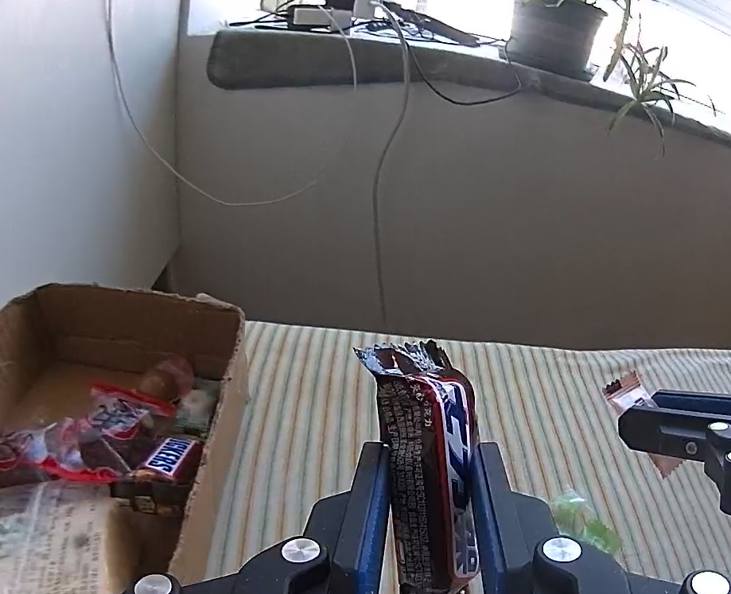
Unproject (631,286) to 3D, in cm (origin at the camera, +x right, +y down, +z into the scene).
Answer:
(44.2, -2.3, 73.3)

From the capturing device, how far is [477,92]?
1.922ft

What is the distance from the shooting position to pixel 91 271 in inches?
17.91

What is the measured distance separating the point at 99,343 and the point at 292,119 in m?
0.420

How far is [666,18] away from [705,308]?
1028 mm

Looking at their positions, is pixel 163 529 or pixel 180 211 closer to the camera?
pixel 163 529

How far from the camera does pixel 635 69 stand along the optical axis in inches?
18.23

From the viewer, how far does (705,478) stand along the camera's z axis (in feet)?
0.870

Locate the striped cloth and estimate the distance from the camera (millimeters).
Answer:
(313, 376), 326 millimeters

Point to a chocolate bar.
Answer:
(433, 487)

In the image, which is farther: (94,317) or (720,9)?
(720,9)

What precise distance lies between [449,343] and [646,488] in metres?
0.183

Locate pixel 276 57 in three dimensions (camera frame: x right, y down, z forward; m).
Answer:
(-0.123, -0.309, 0.574)

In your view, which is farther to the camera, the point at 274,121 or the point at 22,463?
the point at 274,121

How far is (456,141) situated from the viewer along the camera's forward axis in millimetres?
619

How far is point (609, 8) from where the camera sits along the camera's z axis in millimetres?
550

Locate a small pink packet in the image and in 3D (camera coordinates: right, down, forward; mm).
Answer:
(627, 396), at (115, 43, 189)

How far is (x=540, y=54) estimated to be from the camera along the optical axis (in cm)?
59.5

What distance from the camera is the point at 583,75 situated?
605mm

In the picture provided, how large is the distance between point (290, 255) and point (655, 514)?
58.8 cm

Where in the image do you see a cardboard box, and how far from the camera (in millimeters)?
(227,412), 227 millimeters
